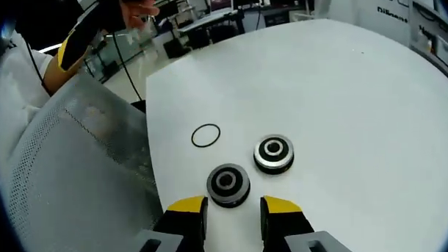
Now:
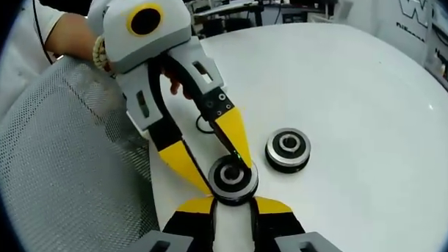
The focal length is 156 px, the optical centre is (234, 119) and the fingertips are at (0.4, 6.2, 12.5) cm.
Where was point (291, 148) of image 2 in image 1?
[275, 152]
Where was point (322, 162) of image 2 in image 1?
[308, 161]
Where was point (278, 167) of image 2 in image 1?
[266, 170]
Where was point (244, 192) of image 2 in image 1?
[238, 195]
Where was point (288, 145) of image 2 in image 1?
[272, 150]
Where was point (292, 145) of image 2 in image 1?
[276, 150]
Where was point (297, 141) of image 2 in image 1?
[280, 145]
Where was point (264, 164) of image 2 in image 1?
[253, 169]
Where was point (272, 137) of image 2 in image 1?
[258, 144]
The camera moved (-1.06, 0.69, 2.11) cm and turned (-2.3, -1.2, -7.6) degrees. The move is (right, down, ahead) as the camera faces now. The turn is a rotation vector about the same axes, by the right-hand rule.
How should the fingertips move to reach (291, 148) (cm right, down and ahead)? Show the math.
In image 1: (275, 152)
Lens distortion: too large to triangulate
Estimated depth ≈ 13.1 cm
Right of the camera ≈ 5.2 cm
Down from the camera ≈ 2.5 cm
From the fingertips = (right, down, depth) − fingertips = (5.2, 2.5, 13.1) − (0.4, 6.2, 12.5) = (4.8, -3.7, 0.6) cm
Between the fingers? no
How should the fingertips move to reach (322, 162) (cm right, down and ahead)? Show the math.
In image 1: (308, 161)
Lens distortion: too large to triangulate
Estimated depth ≈ 13.4 cm
Right of the camera ≈ 8.9 cm
Down from the camera ≈ 4.3 cm
From the fingertips = (right, down, depth) − fingertips = (8.9, 4.3, 13.4) − (0.4, 6.2, 12.5) = (8.5, -1.9, 0.9) cm
Between the fingers? no
